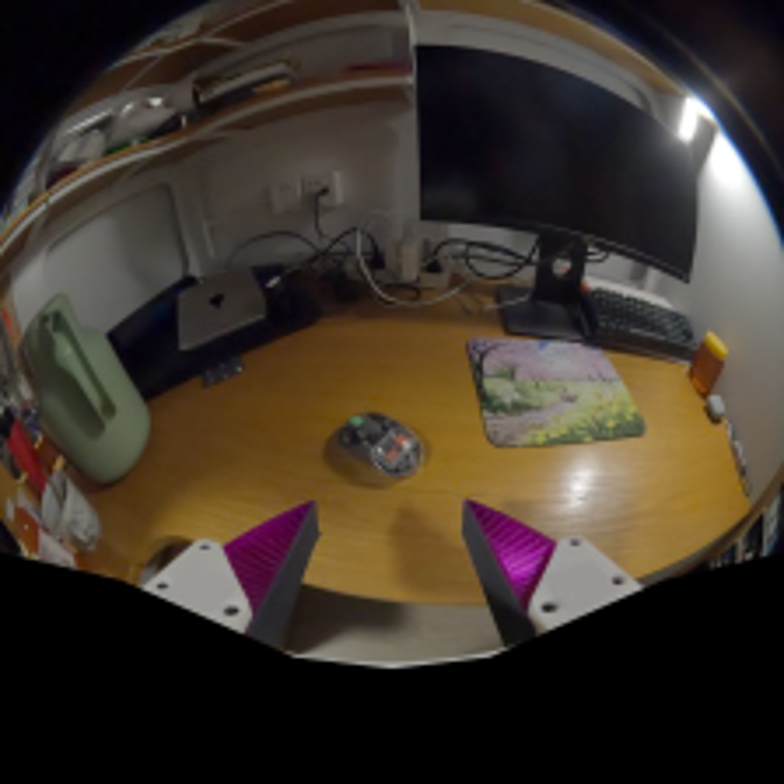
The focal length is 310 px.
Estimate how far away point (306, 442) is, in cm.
35.3
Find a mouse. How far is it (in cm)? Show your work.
Pixel: (376, 439)
Endpoints: (348, 423), (418, 463)
Size in the image = sqrt((418 - 348)**2 + (463 - 423)**2) = 81 px
True size ~ 8.8 cm
Distance from the camera = focal length * true size / size in the image = 310 * 8.8 / 81 = 33.7 cm
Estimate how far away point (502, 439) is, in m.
0.34
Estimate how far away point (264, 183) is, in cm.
59.0
